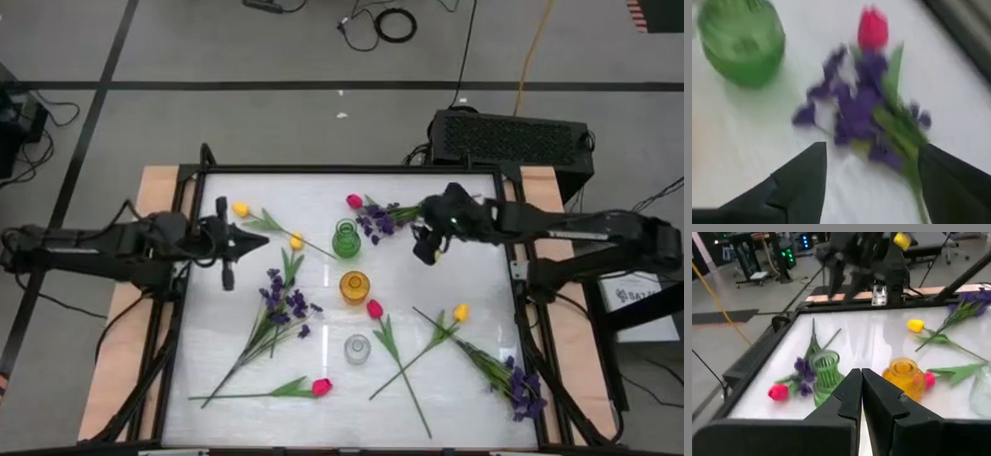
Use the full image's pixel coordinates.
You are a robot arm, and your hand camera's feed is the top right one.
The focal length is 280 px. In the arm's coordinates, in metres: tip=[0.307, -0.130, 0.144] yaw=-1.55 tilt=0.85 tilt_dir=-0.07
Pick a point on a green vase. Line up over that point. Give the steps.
Green vase: at (741, 41)
Spot straight below the gripper: (843, 206)
Offset right in the picture ≈ -0.088 m
Offset up in the picture ≈ 0.111 m
Picture right, in the arm's axes = (cos(yaw), sin(yaw)) = (cos(-1.55), sin(-1.55)) = (0.021, -1.000)
Picture up, in the arm's axes = (-sin(yaw), cos(yaw)) = (1.000, 0.021)
Move = offset right × picture right + offset up × picture up = -0.088 × (0.021, -1.000) + 0.111 × (1.000, 0.021) = (0.109, 0.090) m
New position = tip + move = (0.307, -0.130) + (0.109, 0.090) = (0.416, -0.040) m
Length of the move = √(0.109² + 0.090²) = 0.141 m
Lined up before the move (within 0.02 m)? 0.141 ≥ 0.02, so no
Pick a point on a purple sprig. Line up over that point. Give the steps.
Purple sprig: at (860, 117)
Spot straight below the gripper: (843, 206)
Offset right in the picture ≈ 0.015 m
Offset up in the picture ≈ 0.079 m
Picture right, in the arm's axes = (cos(yaw), sin(yaw)) = (cos(-1.55), sin(-1.55)) = (0.021, -1.000)
Picture up, in the arm's axes = (-sin(yaw), cos(yaw)) = (1.000, 0.021)
Move = offset right × picture right + offset up × picture up = 0.015 × (0.021, -1.000) + 0.079 × (1.000, 0.021) = (0.079, -0.013) m
New position = tip + move = (0.307, -0.130) + (0.079, -0.013) = (0.386, -0.143) m
Length of the move = √(0.079² + (-0.013)²) = 0.080 m
Lined up before the move (within 0.02 m)? 0.080 ≥ 0.02, so no
